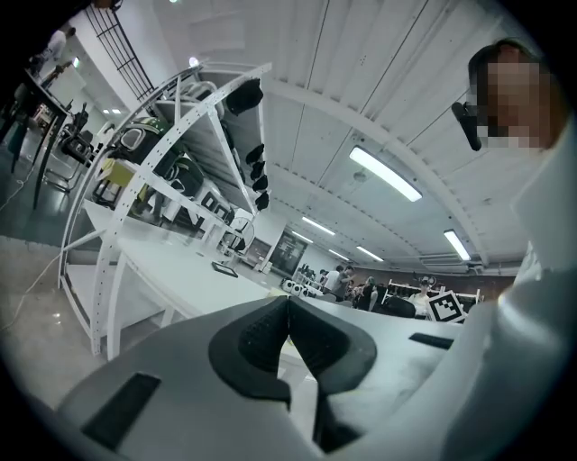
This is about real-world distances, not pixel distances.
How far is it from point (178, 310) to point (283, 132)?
2.694 m

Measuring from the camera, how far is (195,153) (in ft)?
3.382

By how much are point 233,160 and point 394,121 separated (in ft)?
6.044

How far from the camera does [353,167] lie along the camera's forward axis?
212.7 cm

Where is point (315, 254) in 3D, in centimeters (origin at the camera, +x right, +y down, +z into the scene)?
(118.9, 98.6, 545.1)

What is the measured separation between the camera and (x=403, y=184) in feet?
4.711

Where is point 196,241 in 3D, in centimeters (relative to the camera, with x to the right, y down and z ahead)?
(-134.7, 17.2, 182.7)

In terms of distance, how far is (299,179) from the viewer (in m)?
3.182

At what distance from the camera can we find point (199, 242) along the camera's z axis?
1.918m

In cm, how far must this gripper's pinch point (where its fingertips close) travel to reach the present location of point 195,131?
111.8

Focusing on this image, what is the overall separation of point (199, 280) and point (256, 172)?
1177 millimetres

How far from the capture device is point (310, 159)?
2.475 metres

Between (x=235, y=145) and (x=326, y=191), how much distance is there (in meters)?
2.367

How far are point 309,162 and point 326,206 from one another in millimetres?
1572

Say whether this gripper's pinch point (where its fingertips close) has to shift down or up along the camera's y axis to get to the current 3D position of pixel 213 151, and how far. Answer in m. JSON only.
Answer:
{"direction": "up", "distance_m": 0.655}

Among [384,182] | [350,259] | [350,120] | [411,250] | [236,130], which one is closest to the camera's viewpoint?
[236,130]

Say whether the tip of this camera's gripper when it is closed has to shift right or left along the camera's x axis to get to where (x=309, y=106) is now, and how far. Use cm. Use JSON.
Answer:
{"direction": "right", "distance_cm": 30.3}

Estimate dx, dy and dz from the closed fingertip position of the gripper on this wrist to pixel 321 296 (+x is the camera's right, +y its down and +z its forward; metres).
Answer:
(0.715, 1.342, 2.537)

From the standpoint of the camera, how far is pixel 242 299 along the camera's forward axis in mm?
518

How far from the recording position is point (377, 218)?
10.037 feet

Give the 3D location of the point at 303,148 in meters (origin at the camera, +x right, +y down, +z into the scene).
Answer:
(0.303, -1.518, 2.275)

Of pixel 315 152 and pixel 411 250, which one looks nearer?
pixel 315 152

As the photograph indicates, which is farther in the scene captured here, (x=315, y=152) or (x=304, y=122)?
(x=315, y=152)

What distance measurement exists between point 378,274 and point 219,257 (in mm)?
5802

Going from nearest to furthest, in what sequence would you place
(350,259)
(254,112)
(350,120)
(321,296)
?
1. (254,112)
2. (350,120)
3. (321,296)
4. (350,259)

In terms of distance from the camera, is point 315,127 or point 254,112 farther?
point 315,127

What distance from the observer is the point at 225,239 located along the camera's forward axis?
8.802 ft
